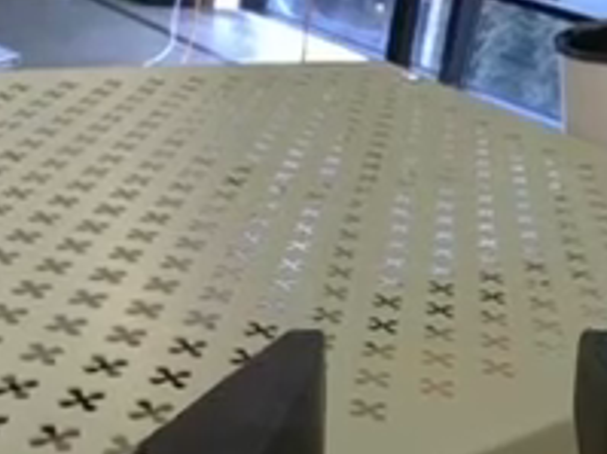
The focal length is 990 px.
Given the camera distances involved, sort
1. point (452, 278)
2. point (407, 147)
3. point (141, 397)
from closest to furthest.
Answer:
1. point (141, 397)
2. point (452, 278)
3. point (407, 147)

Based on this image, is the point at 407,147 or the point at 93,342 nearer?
the point at 93,342

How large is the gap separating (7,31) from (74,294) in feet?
12.734

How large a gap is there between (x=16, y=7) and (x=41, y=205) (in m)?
4.324

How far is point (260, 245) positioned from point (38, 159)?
7.0cm

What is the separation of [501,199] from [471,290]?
6.7cm

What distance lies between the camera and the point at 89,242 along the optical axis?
0.217m

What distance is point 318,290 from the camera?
0.208 m

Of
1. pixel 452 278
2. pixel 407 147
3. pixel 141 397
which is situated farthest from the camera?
pixel 407 147

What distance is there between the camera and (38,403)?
0.519 feet

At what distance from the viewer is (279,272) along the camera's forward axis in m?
0.214

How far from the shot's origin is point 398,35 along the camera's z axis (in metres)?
3.098

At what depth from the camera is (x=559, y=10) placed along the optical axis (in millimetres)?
2159

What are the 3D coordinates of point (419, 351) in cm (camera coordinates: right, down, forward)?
(2.2, 2.4, 18.9)

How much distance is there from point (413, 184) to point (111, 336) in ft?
0.409

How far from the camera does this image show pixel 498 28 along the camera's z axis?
13.236 feet

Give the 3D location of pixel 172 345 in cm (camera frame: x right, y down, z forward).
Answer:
(-2.3, 2.1, 18.0)

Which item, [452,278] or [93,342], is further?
[452,278]

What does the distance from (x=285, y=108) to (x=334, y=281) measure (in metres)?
0.136

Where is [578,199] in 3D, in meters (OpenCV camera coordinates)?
(0.081, -0.008, 0.288)

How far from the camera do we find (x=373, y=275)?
0.219 metres

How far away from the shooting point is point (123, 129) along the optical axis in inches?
11.54
